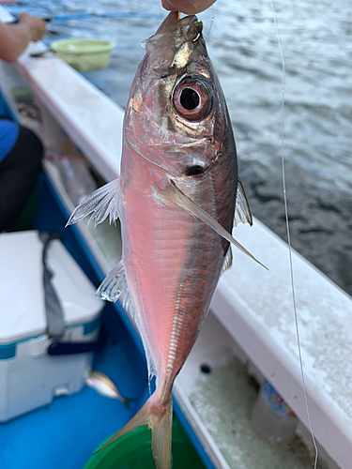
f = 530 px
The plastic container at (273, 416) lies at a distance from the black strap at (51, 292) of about 54.2 cm.
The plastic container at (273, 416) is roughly 7.8 cm across.
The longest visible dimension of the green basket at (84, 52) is 28.6 cm.
